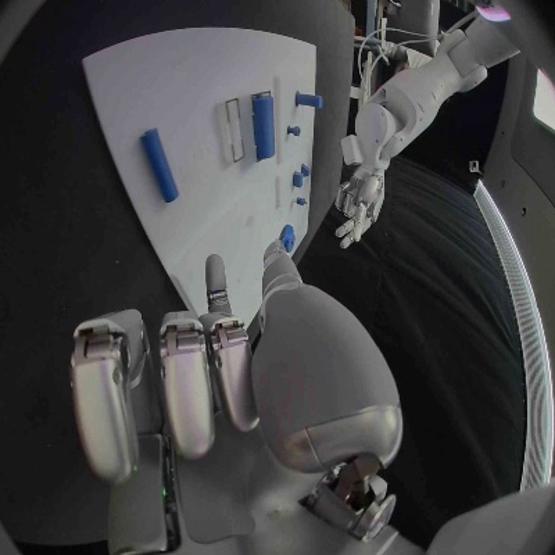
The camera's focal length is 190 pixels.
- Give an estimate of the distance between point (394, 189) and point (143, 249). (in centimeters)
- 189.4 cm
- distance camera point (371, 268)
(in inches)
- 36.0 in
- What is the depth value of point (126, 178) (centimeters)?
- 10.6 cm
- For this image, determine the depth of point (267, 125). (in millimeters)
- 190 mm
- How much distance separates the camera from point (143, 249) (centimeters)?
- 14.1 cm
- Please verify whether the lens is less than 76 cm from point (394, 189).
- No
